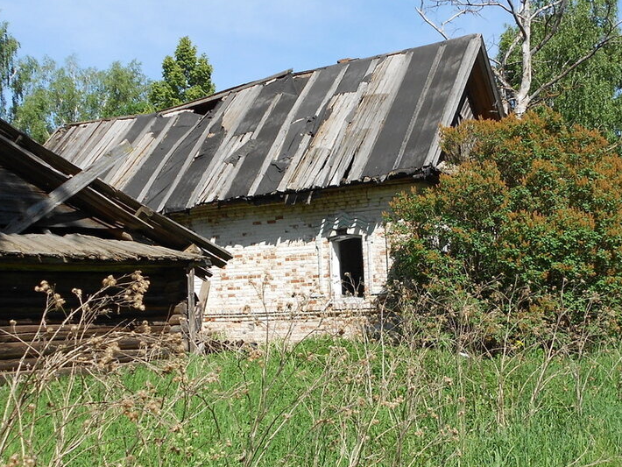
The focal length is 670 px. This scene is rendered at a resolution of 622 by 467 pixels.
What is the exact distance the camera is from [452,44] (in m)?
15.9

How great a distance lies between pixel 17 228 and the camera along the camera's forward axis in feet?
30.2

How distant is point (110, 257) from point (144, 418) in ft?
21.3

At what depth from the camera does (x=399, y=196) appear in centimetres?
1237

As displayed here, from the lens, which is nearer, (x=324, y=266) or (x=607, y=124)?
(x=324, y=266)

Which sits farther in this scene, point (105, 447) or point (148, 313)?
point (148, 313)

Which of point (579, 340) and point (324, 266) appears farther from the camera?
point (324, 266)

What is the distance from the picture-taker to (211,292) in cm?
1599

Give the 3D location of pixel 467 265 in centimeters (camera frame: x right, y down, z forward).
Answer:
(262, 53, 1109)

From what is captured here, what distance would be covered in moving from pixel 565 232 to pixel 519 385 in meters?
4.42

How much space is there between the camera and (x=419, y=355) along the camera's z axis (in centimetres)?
517

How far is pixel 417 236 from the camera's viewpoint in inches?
458

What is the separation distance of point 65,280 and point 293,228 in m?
6.09

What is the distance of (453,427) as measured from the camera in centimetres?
505

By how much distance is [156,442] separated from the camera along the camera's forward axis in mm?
3216

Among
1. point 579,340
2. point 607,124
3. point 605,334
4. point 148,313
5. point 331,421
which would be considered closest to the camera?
point 331,421

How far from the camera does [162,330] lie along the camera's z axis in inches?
420

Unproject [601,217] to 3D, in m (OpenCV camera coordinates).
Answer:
(4.71, -0.25, 10.68)

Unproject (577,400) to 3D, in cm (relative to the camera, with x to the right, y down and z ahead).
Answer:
(231, 145, 567)

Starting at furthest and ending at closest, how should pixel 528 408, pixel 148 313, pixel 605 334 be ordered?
pixel 148 313 → pixel 605 334 → pixel 528 408

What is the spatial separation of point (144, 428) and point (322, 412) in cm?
100

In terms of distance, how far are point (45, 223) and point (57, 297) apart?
23.5 ft

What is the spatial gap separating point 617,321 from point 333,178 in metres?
6.30
